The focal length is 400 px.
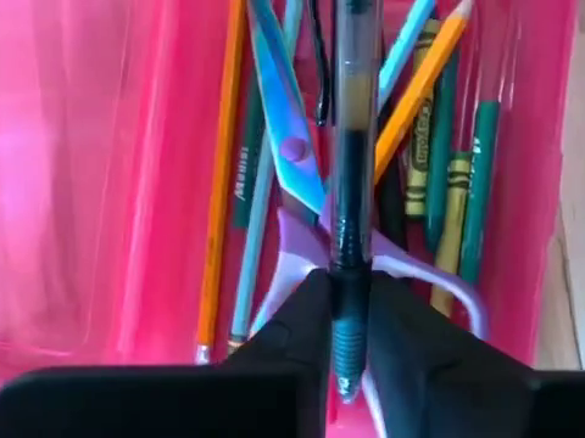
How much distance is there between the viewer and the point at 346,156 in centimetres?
8.9

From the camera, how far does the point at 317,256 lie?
13.0 centimetres

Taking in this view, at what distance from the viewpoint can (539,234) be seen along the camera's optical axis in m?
0.142

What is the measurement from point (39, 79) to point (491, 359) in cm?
24.5

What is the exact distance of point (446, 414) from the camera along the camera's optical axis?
5.6 cm

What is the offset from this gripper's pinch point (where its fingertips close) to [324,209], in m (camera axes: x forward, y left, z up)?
(0.030, 0.006, 0.023)

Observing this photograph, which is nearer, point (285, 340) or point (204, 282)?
point (285, 340)

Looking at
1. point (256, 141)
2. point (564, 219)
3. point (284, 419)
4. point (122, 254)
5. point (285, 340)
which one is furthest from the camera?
point (122, 254)

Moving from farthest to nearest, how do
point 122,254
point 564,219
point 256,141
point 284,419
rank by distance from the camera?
point 122,254 → point 256,141 → point 564,219 → point 284,419

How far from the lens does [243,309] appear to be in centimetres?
16.9

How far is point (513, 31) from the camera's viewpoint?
144 mm

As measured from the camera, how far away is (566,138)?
14.1 cm

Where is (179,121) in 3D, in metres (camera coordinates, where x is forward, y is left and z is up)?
(0.184, 0.051, 0.045)

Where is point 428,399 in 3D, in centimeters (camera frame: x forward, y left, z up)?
(6.2, -2.2, -2.9)

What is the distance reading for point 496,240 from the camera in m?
0.145

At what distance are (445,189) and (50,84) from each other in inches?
8.02

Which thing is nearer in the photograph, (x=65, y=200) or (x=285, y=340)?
(x=285, y=340)

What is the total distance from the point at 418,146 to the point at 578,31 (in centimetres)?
7.4

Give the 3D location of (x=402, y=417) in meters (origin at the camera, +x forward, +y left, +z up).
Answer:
(0.074, -0.021, -0.039)

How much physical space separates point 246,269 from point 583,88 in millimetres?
149

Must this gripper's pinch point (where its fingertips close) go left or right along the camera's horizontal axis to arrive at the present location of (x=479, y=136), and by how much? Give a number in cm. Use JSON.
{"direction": "right", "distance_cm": 5.3}

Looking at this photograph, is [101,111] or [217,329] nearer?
[217,329]

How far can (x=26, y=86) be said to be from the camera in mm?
217

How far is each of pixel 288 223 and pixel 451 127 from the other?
73 mm

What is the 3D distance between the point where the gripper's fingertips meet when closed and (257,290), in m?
0.071

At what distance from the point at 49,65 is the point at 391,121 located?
0.598 ft

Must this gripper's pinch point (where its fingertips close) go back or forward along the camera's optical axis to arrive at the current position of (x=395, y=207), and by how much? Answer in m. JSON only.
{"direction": "forward", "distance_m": 0.040}
